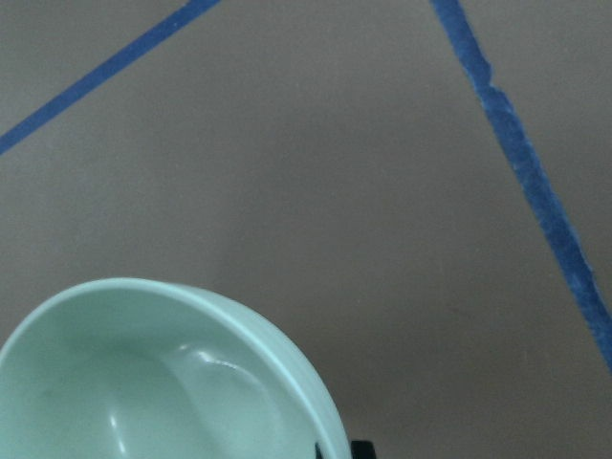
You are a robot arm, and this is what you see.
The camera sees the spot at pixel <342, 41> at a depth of 0.193 m.
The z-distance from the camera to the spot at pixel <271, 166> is 0.205 m.
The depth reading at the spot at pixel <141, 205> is 0.229 m.
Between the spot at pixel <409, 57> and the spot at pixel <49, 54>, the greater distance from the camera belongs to the spot at pixel <49, 54>.
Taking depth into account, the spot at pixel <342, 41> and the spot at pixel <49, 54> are 0.173 m apart.
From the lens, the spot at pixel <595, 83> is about 0.162 m away.
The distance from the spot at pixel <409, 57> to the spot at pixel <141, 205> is 0.149 m.
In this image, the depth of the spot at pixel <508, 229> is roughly 0.172 m.
